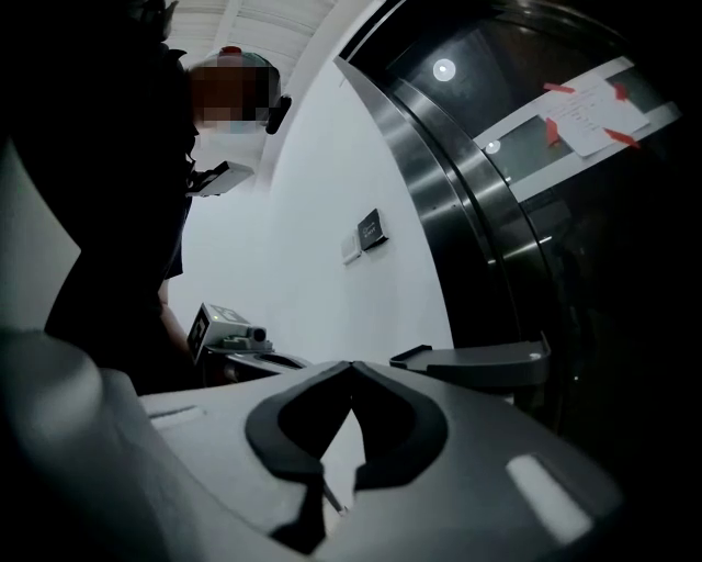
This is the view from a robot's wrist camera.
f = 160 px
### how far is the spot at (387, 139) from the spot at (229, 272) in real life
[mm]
about 2511mm

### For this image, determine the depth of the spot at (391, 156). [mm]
about 385mm

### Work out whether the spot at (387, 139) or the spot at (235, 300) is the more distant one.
the spot at (235, 300)

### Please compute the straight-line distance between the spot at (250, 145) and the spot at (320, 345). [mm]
about 4561mm

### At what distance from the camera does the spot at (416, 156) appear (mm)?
about 266mm

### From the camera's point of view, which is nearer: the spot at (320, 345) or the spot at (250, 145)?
the spot at (320, 345)

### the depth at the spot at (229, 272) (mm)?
about 2032mm

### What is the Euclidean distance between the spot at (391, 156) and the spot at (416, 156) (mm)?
about 155mm

